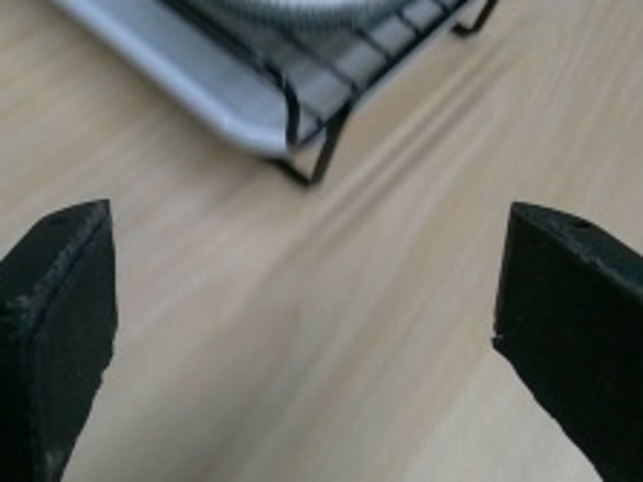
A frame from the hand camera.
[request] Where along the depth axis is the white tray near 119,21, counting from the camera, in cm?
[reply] ~20.4 centimetres
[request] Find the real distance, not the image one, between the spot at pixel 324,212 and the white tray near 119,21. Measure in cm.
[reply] ~9.6 centimetres
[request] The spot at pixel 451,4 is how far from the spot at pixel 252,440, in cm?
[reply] ~15.2 centimetres
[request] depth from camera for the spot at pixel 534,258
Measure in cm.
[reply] ~9.5 centimetres
